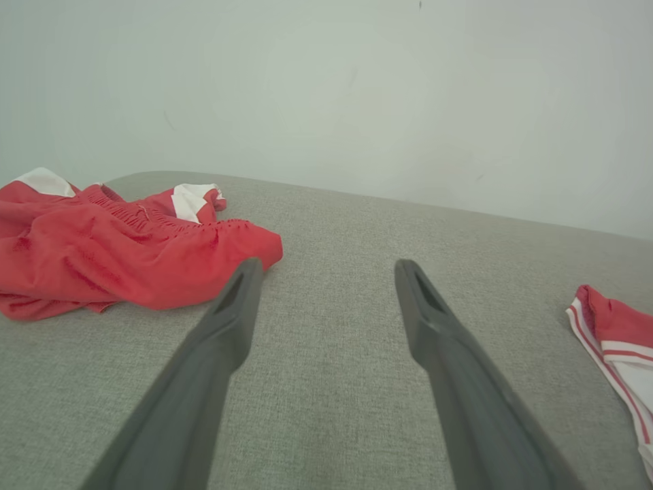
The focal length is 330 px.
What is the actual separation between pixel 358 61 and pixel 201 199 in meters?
0.374

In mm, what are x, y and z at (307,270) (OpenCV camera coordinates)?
(-16, 22, 278)

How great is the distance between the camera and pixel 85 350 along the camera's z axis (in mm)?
196

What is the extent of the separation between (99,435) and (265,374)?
92mm

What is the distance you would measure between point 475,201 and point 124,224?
23.81 inches

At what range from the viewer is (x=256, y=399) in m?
0.184

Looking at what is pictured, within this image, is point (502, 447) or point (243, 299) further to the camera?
point (243, 299)

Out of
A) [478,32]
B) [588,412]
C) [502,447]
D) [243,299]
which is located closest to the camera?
[502,447]

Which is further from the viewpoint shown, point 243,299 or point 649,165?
point 649,165

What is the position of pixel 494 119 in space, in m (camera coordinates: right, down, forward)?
(0.288, -0.215, 0.570)

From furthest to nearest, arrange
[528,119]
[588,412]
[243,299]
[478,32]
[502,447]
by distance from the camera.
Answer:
1. [528,119]
2. [478,32]
3. [588,412]
4. [243,299]
5. [502,447]

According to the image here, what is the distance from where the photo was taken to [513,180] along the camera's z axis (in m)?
0.621

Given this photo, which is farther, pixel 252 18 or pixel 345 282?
pixel 252 18

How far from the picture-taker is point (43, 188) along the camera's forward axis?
284 mm

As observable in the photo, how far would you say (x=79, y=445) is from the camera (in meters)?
0.154

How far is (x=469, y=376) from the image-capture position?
2.60 inches

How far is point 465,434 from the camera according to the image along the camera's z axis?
60 millimetres

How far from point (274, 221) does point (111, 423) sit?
22.5cm

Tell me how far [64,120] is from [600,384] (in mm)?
849

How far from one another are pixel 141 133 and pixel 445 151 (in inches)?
22.07

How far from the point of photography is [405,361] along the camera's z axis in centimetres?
21.3

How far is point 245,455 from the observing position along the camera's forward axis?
0.527 ft

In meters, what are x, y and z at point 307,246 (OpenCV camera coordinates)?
(-0.017, 0.001, 0.311)
